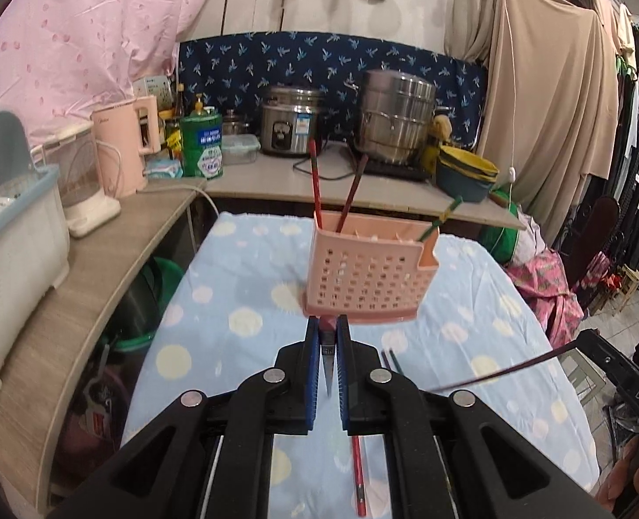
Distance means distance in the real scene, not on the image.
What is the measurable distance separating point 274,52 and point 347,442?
1275 millimetres

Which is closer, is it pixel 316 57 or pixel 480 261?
pixel 480 261

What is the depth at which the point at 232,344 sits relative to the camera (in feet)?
1.104

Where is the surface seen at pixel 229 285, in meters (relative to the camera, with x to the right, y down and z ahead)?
(-0.145, 0.042, 0.419)

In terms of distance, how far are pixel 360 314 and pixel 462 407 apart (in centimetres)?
33.9

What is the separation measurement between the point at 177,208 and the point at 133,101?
1.018 feet

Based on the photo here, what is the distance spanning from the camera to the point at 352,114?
109.4 cm

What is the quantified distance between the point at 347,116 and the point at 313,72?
26.0 cm

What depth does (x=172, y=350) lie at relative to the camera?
1.018 feet

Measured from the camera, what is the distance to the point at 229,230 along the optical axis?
545 mm

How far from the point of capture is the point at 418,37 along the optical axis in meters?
0.911

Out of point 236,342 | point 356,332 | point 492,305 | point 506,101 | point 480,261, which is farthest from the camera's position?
point 506,101

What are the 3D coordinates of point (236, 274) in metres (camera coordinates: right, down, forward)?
(-0.139, 0.025, 0.441)

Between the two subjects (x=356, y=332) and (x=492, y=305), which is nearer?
(x=356, y=332)

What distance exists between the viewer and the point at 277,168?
82.8 cm

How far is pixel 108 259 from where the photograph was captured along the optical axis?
36.8 centimetres

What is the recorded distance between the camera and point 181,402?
0.196ft

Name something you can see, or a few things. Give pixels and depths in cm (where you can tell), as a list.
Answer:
- steel pot (395, 117): 74.9 cm
- pink perforated utensil basket (369, 277): 35.1 cm
- blue spotted cloth (248, 319): 37.1 cm
- pink kettle (125, 143): 48.5 cm
- dark red chopstick (328, 363)
- wooden counter (85, 284)
